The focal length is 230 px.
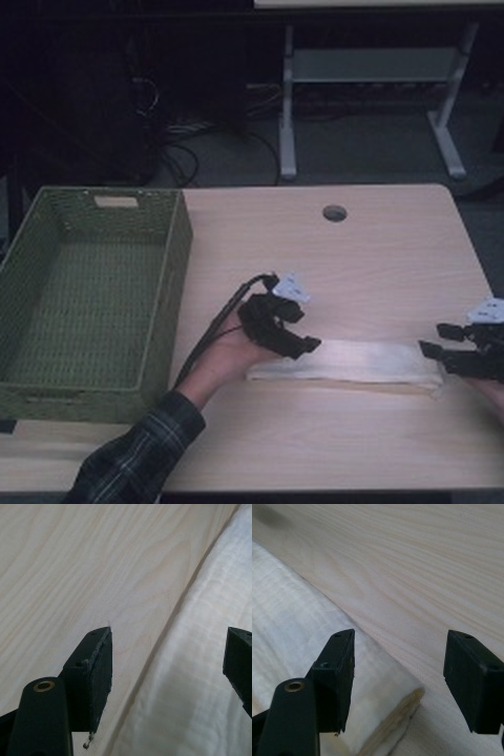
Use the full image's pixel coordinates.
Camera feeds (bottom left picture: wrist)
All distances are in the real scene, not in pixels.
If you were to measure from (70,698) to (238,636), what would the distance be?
66mm

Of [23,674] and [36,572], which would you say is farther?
[36,572]

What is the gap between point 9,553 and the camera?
0.630ft

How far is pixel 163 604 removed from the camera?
0.165 m

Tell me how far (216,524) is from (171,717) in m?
0.171

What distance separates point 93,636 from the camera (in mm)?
94

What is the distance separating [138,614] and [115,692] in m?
0.056

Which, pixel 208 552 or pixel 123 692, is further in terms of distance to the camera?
pixel 208 552

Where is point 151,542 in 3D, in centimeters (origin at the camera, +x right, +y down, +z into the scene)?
(2.2, -7.4, 19.1)

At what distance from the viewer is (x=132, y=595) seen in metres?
0.169

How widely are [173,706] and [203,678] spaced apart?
0.084 feet

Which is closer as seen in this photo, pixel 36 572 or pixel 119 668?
pixel 119 668

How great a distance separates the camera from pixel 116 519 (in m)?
0.205

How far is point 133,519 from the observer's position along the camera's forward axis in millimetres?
204

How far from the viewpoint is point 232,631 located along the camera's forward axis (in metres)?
0.091

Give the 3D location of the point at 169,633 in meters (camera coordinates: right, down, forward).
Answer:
(0.030, 0.003, 0.155)

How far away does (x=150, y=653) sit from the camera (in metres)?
0.149

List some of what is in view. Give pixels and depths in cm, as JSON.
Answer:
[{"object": "cloth", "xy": [251, 583], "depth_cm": 16.9}]
